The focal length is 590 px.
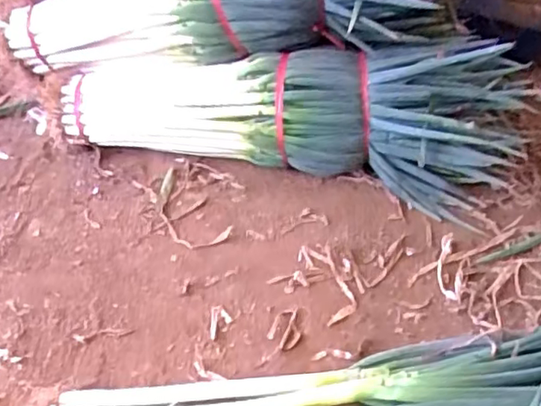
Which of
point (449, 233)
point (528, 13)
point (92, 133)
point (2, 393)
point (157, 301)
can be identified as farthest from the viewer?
point (528, 13)

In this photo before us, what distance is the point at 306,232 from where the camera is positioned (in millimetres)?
1070

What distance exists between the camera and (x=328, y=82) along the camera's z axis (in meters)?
1.115

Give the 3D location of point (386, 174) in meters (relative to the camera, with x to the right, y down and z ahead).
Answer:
(0.227, -0.056, 1.159)

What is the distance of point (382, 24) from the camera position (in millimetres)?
1107

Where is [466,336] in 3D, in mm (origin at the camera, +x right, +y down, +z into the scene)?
(293, 200, 881)

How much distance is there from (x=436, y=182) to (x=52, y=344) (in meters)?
0.736

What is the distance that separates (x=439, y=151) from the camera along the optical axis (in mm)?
1096

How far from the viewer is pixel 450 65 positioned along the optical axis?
3.537 ft

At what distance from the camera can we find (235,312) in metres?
0.926

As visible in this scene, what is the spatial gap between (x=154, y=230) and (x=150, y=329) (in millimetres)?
221

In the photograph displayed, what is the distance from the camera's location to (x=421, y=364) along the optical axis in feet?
2.639

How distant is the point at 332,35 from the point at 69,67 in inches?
22.06

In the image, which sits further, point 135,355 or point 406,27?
point 406,27

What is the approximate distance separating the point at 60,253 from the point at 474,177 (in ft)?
2.579

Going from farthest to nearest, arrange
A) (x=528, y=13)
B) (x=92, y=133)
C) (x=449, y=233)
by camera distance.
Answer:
1. (x=528, y=13)
2. (x=92, y=133)
3. (x=449, y=233)

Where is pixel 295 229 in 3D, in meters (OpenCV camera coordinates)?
(0.045, 0.048, 1.073)

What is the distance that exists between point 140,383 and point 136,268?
0.727 ft

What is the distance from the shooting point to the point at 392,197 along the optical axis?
3.794 feet

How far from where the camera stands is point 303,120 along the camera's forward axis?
1.119m

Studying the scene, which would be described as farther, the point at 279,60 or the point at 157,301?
the point at 279,60

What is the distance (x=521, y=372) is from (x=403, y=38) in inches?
26.13

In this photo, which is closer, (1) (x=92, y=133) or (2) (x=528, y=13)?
(1) (x=92, y=133)
